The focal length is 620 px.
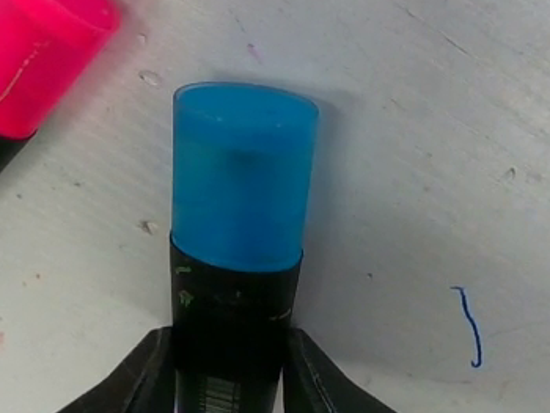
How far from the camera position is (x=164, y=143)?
128mm

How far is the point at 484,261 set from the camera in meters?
0.128

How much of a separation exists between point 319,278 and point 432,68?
5.2 centimetres

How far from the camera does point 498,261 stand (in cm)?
12.8

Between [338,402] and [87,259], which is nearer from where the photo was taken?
[338,402]

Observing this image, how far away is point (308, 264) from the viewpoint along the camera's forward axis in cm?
13.7

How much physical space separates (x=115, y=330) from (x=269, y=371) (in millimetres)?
47

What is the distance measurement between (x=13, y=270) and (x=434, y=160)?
108 mm

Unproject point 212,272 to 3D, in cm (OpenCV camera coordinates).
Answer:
(-1.2, 1.3, 12.0)

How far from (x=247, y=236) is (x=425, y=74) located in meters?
0.043

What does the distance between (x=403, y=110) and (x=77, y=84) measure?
65 mm

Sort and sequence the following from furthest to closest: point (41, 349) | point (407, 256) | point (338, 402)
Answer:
1. point (41, 349)
2. point (407, 256)
3. point (338, 402)

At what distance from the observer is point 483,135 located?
4.54 inches

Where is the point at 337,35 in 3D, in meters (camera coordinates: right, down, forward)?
(0.011, -0.030, 0.111)

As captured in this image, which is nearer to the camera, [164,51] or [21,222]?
[164,51]

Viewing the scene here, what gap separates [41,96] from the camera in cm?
11.2

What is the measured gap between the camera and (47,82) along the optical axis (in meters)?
0.110

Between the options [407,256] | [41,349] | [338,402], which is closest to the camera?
[338,402]

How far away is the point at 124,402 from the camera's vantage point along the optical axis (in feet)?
0.326

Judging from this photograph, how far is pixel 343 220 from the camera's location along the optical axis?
0.426 feet

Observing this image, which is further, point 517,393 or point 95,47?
point 517,393

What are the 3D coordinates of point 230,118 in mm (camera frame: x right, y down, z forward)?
(-8, -15, 106)

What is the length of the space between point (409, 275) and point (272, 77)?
5.1 centimetres
